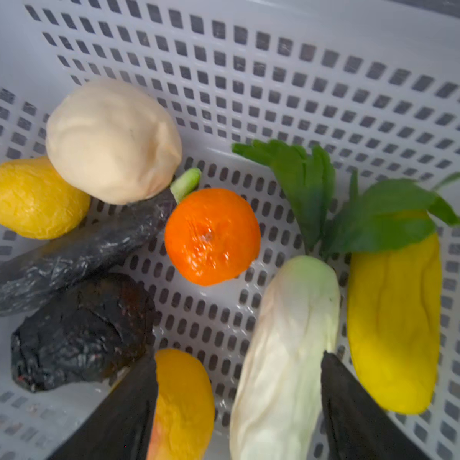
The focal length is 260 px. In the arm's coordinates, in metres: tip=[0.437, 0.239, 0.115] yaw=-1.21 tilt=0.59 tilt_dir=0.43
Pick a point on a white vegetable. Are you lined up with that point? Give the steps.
White vegetable: pixel (284, 338)
Where the gripper would land: (241, 310)
Offset right in the image ≈ 0.026 m
Offset up in the image ≈ -0.005 m
Image right, in the arm's axes = (cos(yaw), sin(yaw)) = (cos(-1.21), sin(-1.21)) = (0.353, -0.936)
Image up, in the arm's axes = (-sin(yaw), cos(yaw)) = (0.936, 0.353)
Move = offset right × image right + offset up × image up = 0.026 × (0.353, -0.936) + (-0.005) × (0.936, 0.353) = (0.004, -0.026) m
Target = tip + move = (0.437, 0.239) + (0.004, -0.026) = (0.441, 0.213) m
Distance to move = √(0.004² + (-0.026)²) = 0.026 m
Lined up (within 0.02 m)? 0.026 ≥ 0.02, so no
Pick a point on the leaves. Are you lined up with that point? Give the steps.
Leaves: pixel (344, 207)
Where the gripper would land: (241, 310)
Offset right in the image ≈ 0.070 m
Offset up in the image ≈ 0.068 m
Image right, in the arm's axes = (cos(yaw), sin(yaw)) = (cos(-1.21), sin(-1.21)) = (0.353, -0.936)
Image up, in the arm's axes = (-sin(yaw), cos(yaw)) = (0.936, 0.353)
Move = offset right × image right + offset up × image up = 0.070 × (0.353, -0.936) + 0.068 × (0.936, 0.353) = (0.088, -0.042) m
Target = tip + move = (0.437, 0.239) + (0.088, -0.042) = (0.525, 0.197) m
Distance to move = √(0.088² + (-0.042)²) = 0.098 m
Lined up (within 0.02 m)? 0.098 ≥ 0.02, so no
